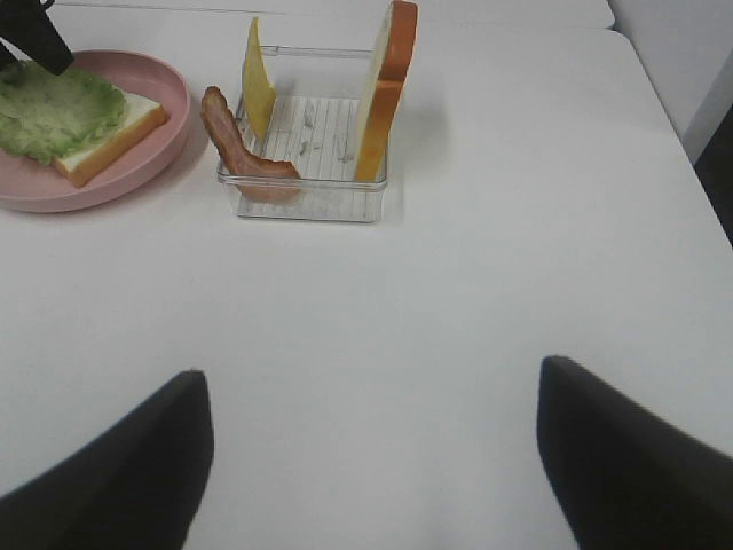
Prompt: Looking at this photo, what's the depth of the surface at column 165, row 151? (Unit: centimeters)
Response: 48.7 centimeters

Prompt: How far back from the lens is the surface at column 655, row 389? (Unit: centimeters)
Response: 38.4 centimeters

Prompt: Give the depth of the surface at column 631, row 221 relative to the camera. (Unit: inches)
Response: 18.9 inches

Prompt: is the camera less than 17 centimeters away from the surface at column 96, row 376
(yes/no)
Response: no

